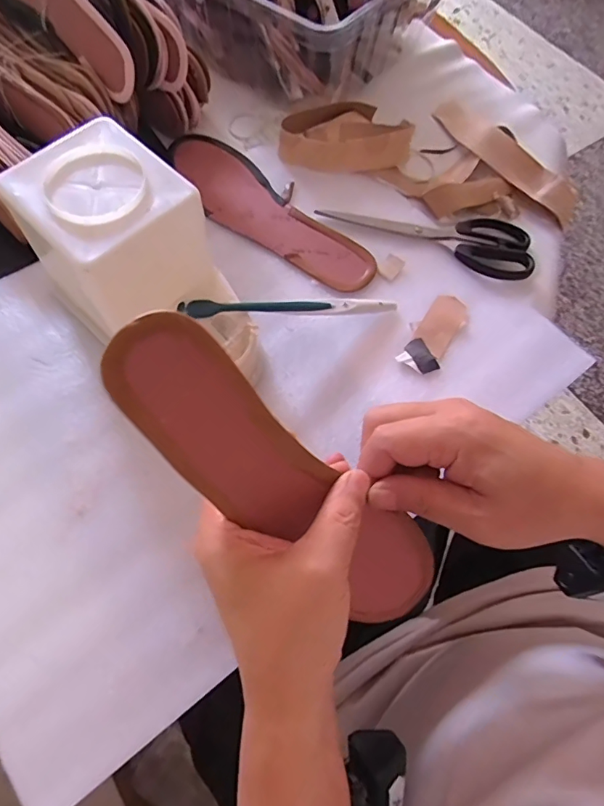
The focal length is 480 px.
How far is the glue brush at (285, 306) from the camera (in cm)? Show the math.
Edge pixels: (176, 309), (392, 309)
Real size across the line of sight ≈ 17.1 cm
Apparent size = 392 − 176 = 216 px
Depth = focal length × real size / apparent size = 480 × 17.1 / 216 = 38.0 cm
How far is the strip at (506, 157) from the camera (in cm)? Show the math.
Edge pixels: (443, 103), (574, 211)
Real size across the line of sight ≈ 17.3 cm
Apparent size = √((574 − 443)² + (211 − 103)²) = 170 px
Depth = focal length × real size / apparent size = 480 × 17.3 / 170 = 48.8 cm
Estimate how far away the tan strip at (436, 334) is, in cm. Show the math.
Edge pixels: (458, 299), (413, 370)
Real size across the line of sight ≈ 7.1 cm
Apparent size = √((458 − 413)² + (370 − 299)²) = 84 px
Depth = focal length × real size / apparent size = 480 × 7.1 / 84 = 40.6 cm
